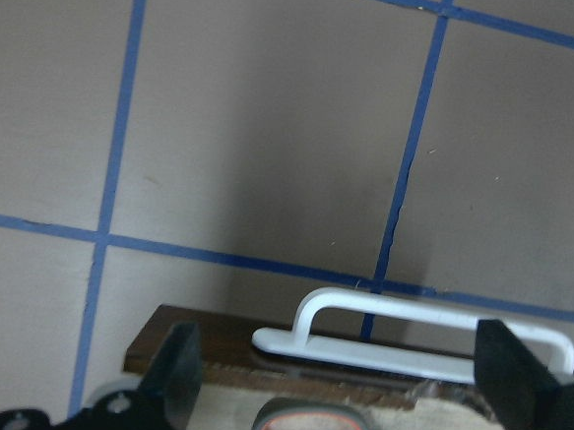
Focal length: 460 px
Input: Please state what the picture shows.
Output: The picture shows a white handle-like object against a dark brown surface, with a grey tiled surface with blue lines beyond it and dark gripper fingers at the lower edges.
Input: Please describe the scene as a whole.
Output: Most of the view is taken up by plain grey tiles separated by blue lines, with a few small specks on them. In the lower part, a white looped object lies against a dark brown piece, and a rounded object with a pale rim is partly visible at the bottom edge. Dark, blurred gripper fingers appear at the lower left and lower right.
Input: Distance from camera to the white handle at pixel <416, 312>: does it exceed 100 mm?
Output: yes
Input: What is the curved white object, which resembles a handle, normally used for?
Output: A handle is normally used for gripping something in order to pull, lift or carry it.
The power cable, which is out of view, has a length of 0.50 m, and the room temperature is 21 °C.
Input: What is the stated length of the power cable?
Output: 0.50 m
